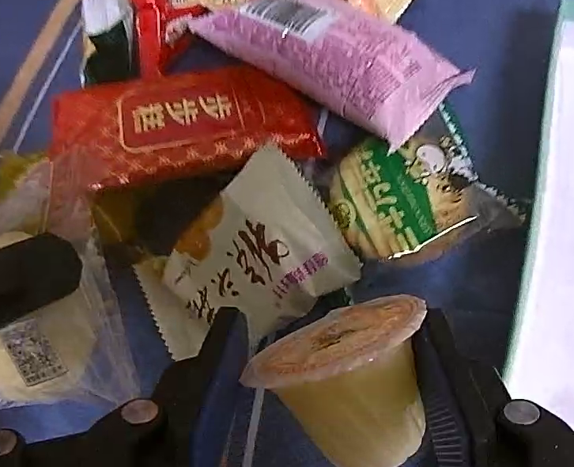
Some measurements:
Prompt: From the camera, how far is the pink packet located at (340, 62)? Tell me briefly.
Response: About 16.8 centimeters.

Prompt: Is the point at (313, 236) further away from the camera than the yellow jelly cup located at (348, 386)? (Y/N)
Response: Y

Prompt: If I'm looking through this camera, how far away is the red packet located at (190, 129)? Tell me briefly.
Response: Depth: 19.2 centimeters.

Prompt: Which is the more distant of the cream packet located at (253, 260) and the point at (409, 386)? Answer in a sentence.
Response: I think the cream packet located at (253, 260).

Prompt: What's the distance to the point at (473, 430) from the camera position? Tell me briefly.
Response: About 7.4 centimeters.

